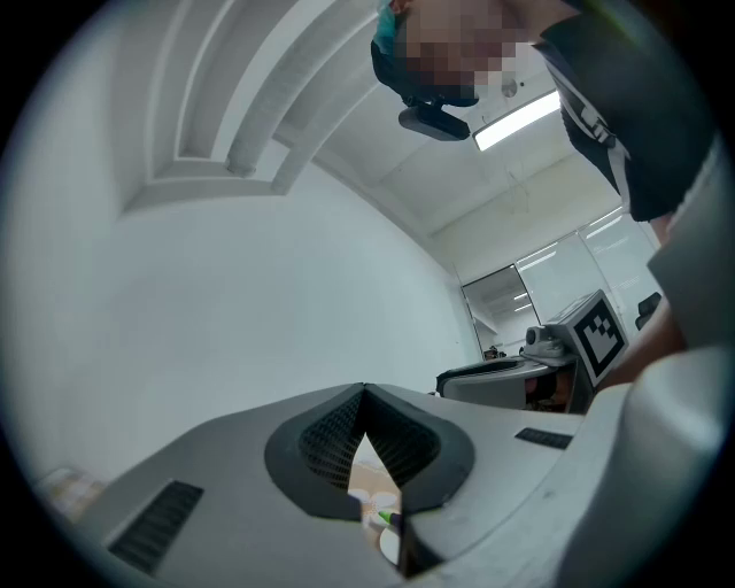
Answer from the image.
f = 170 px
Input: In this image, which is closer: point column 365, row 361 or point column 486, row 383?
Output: point column 486, row 383
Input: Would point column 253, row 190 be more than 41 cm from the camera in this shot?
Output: yes
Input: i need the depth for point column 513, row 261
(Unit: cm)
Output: 205.3 cm
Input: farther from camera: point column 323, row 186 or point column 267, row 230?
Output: point column 323, row 186
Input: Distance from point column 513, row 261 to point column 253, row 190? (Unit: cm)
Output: 299.1 cm
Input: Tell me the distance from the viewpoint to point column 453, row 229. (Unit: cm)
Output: 267.3 cm
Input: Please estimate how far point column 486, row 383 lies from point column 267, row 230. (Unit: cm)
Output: 73.4 cm
